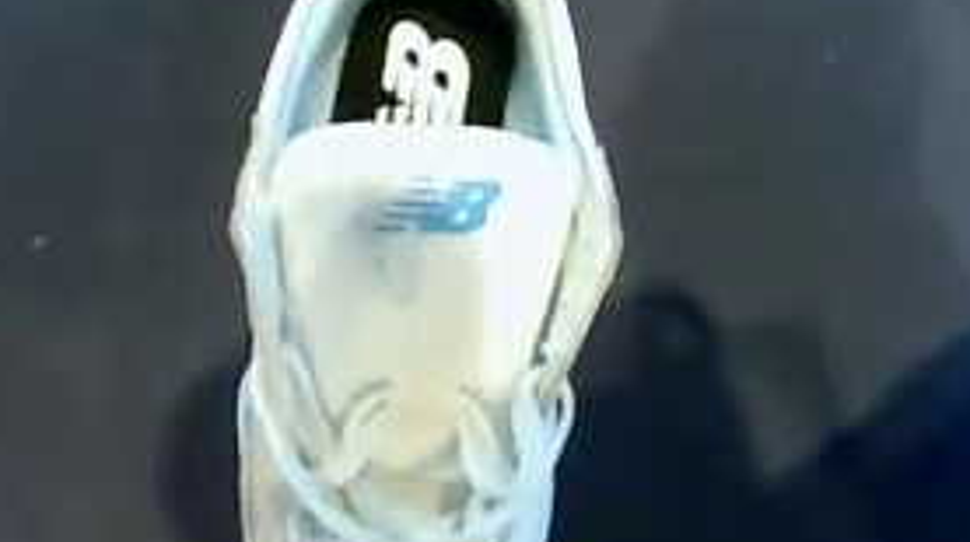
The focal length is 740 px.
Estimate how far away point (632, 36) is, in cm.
28.2
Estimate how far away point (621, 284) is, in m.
0.279
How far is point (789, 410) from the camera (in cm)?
27.6
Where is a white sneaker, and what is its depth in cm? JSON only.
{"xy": [421, 208], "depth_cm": 16.6}
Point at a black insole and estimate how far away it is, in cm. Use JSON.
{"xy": [432, 50], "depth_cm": 22.8}
